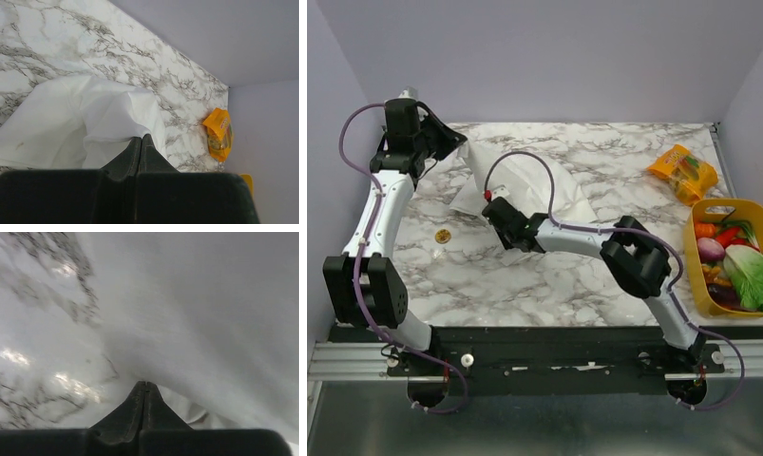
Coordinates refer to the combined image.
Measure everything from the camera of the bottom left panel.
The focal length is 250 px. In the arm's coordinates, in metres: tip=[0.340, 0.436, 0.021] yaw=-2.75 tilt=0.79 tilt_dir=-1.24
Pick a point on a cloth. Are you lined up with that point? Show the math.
Cloth: at (236, 298)
Spot straight below the gripper: (146, 386)
Offset right in the image: about 0.056 m
Offset up in the image: about 0.054 m
Image right, in the arm's axes = (cos(yaw), sin(yaw)) = (cos(-2.75), sin(-2.75)) = (-0.924, -0.382)
Image up, in the arm's axes = (-sin(yaw), cos(yaw)) = (0.382, -0.924)
Move = offset right * image right + offset up * image up = 0.056 * (-0.924, -0.382) + 0.054 * (0.382, -0.924) = (-0.031, -0.071) m
New position = tip + move = (0.340, 0.436) + (-0.031, -0.071) = (0.309, 0.365) m
Distance to move = sqrt((-0.031)^2 + (-0.071)^2) = 0.077 m
Lined up (within 0.02 m)? 0.077 >= 0.02, so no
